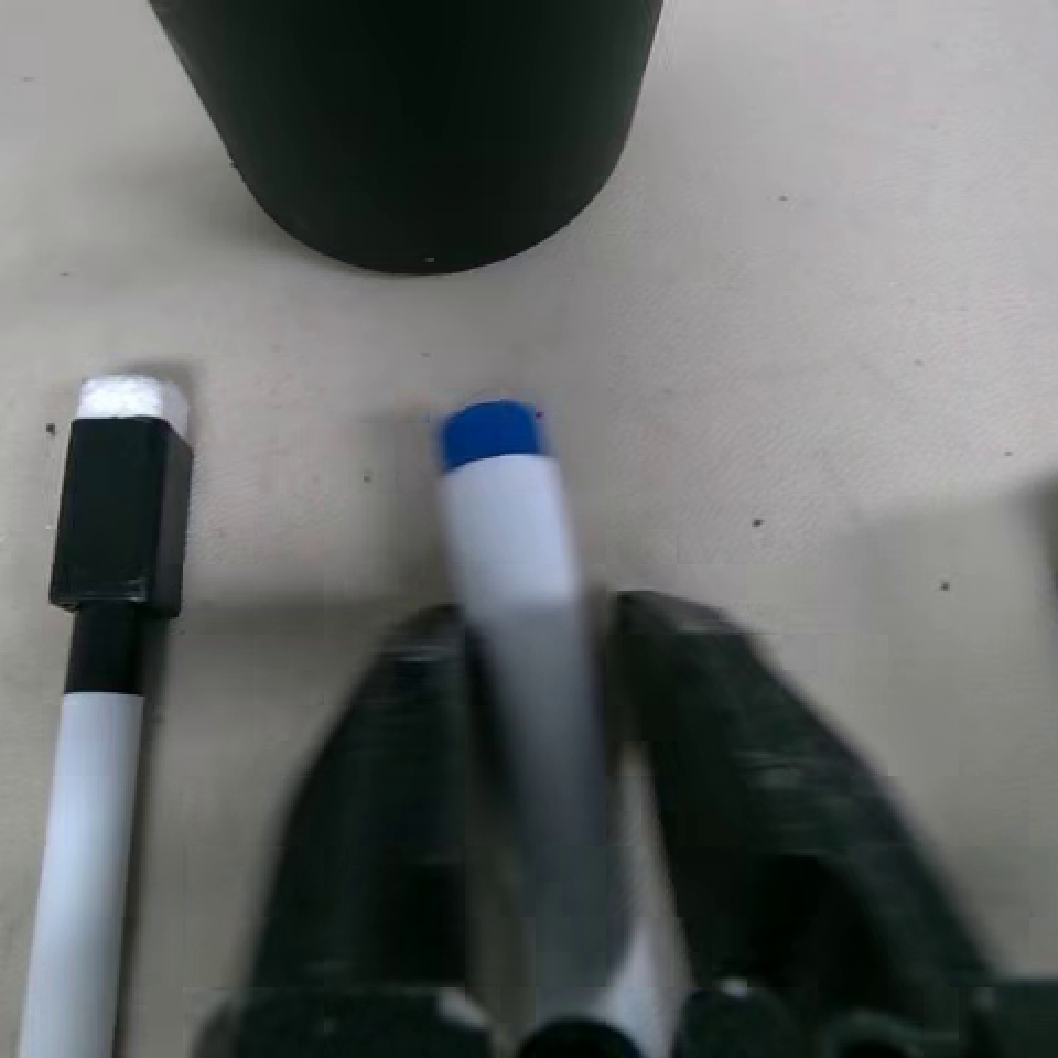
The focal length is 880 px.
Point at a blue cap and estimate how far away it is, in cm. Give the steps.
Position in the image: (497, 428)
Edges: (441, 441), (539, 423)
Apparent size = √((539 - 441)² + (441 - 423)²) = 100 px
Physical size ≈ 1.3 cm
Distance = focal length × physical size / apparent size = 880 × 1.3 / 100 = 11.4 cm
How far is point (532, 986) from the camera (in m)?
0.090
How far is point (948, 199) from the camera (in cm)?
13.0
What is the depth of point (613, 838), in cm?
9.2
